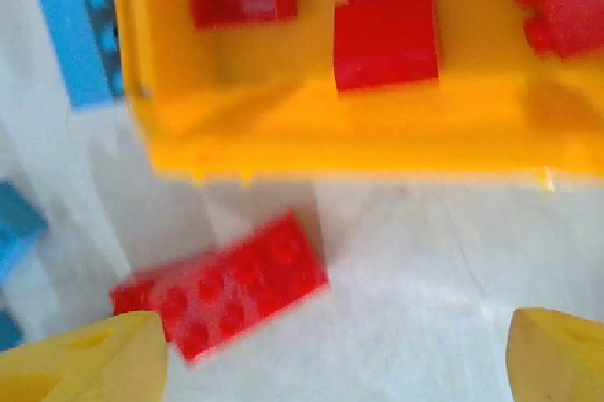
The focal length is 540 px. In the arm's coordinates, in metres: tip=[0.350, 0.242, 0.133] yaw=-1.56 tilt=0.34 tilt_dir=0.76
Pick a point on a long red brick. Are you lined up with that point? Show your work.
Long red brick: at (223, 284)
Where the gripper would land: (406, 162)
Gap right in the picture: about -0.064 m
Gap up in the picture: about -0.043 m
Picture right, in the arm's axes = (cos(yaw), sin(yaw)) = (cos(-1.56), sin(-1.56)) = (0.011, -1.000)
Picture up, in the arm's axes = (-sin(yaw), cos(yaw)) = (1.000, 0.011)
Move = gap right * picture right + gap up * picture up = -0.064 * (0.011, -1.000) + (-0.043) * (1.000, 0.011) = (-0.044, 0.064) m
Target = tip + move = (0.350, 0.242) + (-0.044, 0.064) = (0.306, 0.306) m
Length of the move = sqrt((-0.044)^2 + 0.064^2) = 0.078 m
Lined up (within 0.02 m)? 0.078 >= 0.02, so no
